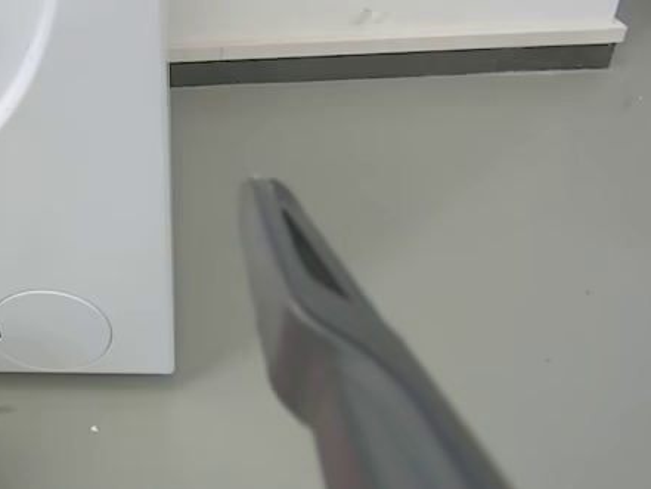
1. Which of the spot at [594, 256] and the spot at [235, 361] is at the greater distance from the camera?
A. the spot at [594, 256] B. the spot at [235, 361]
A
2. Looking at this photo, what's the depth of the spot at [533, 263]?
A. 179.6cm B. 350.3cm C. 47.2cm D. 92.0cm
D
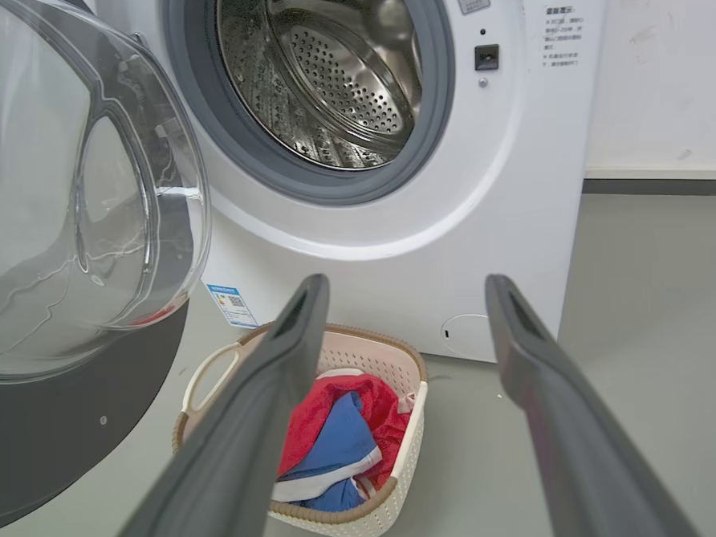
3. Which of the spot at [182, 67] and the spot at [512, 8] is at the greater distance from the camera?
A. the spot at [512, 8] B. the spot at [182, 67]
B
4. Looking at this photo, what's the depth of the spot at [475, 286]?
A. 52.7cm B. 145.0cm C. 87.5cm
A
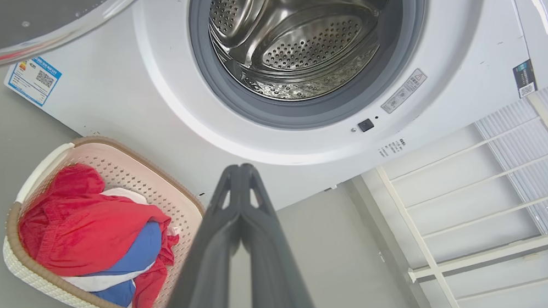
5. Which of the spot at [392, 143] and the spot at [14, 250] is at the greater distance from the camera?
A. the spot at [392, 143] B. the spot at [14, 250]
A
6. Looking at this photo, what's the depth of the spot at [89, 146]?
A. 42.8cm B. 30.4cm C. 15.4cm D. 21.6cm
A
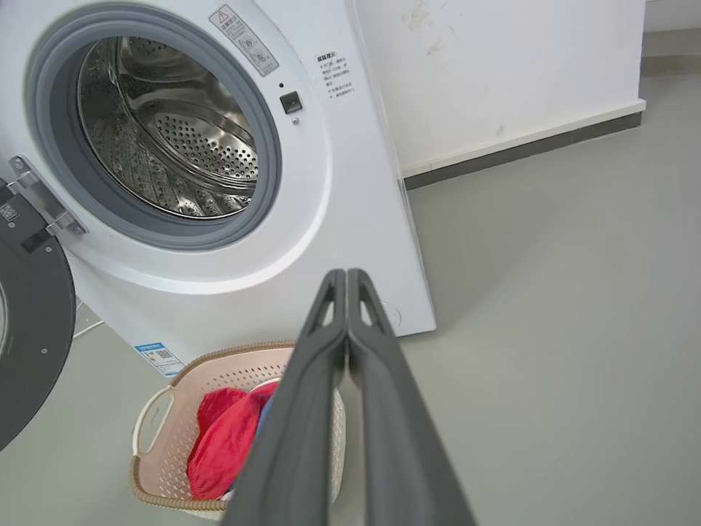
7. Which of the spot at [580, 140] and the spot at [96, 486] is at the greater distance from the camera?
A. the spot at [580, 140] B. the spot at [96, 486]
A
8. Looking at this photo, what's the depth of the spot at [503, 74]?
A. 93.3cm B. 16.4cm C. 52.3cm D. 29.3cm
A
